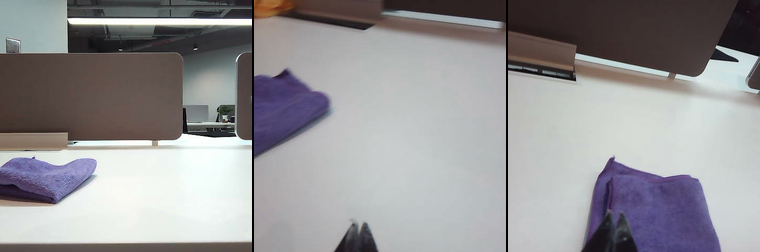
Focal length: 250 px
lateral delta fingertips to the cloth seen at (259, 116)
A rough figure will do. Left: 7 in
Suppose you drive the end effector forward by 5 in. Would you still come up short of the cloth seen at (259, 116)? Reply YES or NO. YES
